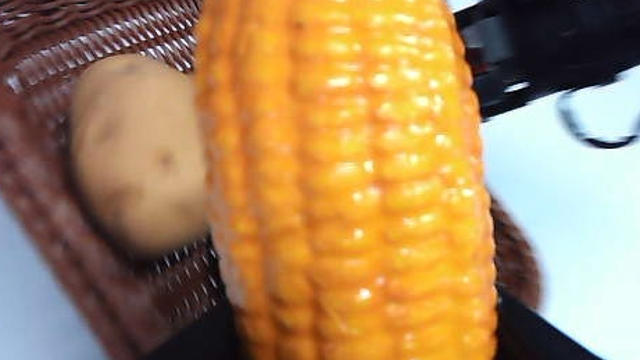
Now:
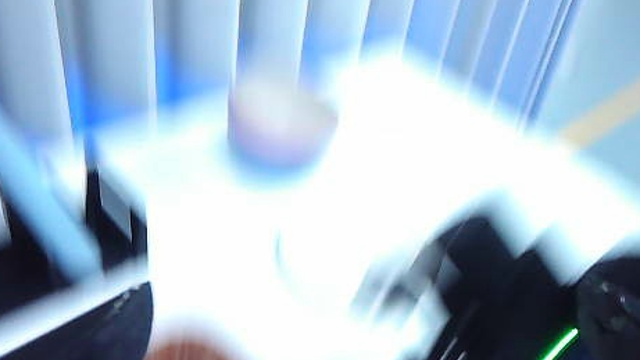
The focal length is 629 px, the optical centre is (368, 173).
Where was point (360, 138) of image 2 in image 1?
out of view
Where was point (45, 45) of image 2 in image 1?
out of view
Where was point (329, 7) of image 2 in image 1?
out of view
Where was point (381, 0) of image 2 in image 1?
out of view
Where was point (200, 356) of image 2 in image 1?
on the gripper
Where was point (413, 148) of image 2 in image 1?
out of view
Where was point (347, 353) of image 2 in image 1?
hidden
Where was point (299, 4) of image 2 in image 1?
out of view
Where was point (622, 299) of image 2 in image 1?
on the gripper
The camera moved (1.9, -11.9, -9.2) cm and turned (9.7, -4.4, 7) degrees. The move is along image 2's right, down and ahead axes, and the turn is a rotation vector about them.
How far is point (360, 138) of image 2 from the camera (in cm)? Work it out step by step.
In image 1: out of view, so can't triangulate
Depth ≈ 99.1 cm
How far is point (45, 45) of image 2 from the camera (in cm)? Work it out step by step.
In image 1: out of view, so can't triangulate
Depth ≈ 74.0 cm
